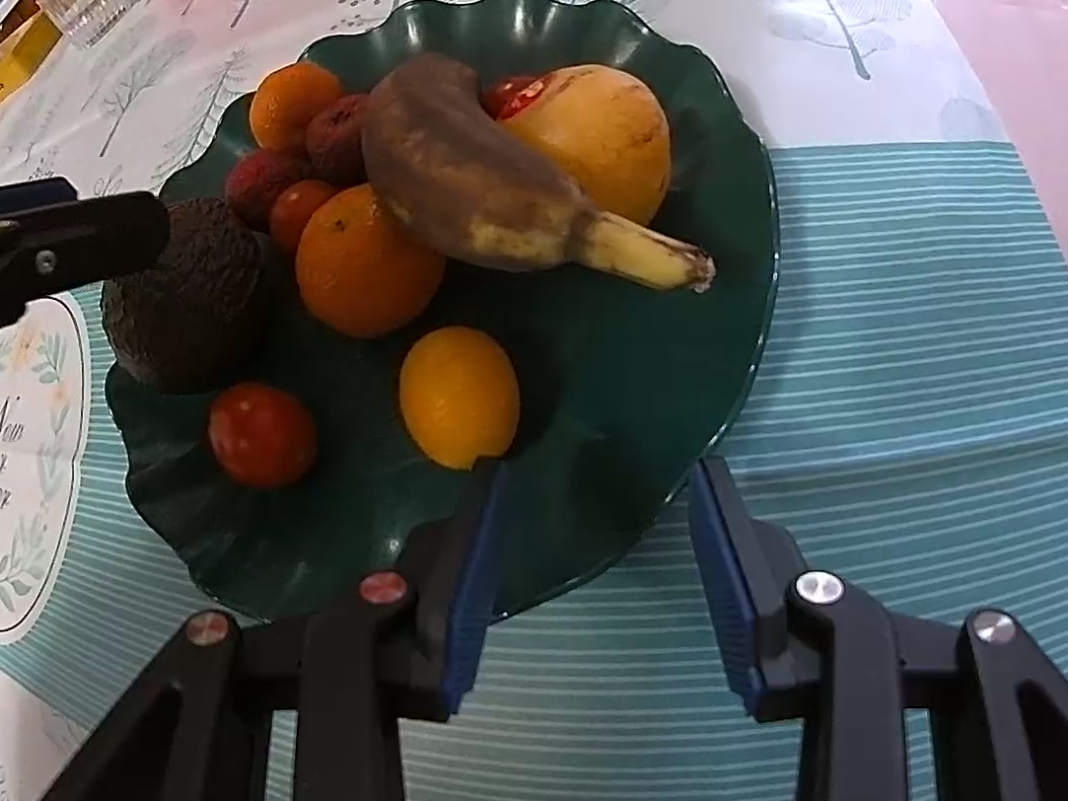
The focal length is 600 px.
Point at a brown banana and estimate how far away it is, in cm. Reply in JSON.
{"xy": [477, 189], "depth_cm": 11.2}
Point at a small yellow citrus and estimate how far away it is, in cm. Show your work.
Location: (458, 395)
Edge pixels: (459, 327), (459, 470)
Size in the image = 470 - 327 = 143 px
Actual size: about 3.6 cm
Distance = focal length * actual size / size in the image = 600 * 3.6 / 143 = 15.1 cm
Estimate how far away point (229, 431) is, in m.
0.14
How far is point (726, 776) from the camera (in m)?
0.12
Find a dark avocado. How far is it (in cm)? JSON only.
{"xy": [191, 294], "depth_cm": 15.1}
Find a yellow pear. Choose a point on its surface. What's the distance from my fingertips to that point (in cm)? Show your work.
Where the fingertips would meet: at (602, 481), depth: about 12.9 cm
Yellow pear: at (605, 139), depth: about 14.5 cm
Ahead = object depth - fingertip depth = 14.5 - 12.9 = 1.6 cm
Right of the fingertips: about 0.1 cm
Down from the fingertips: about -8.0 cm
Distance = sqrt(ahead^2 + right^2 + down^2) = sqrt(1.6^2 + 0.1^2 + (-8.0)^2) = 8.2 cm
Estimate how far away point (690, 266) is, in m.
0.12
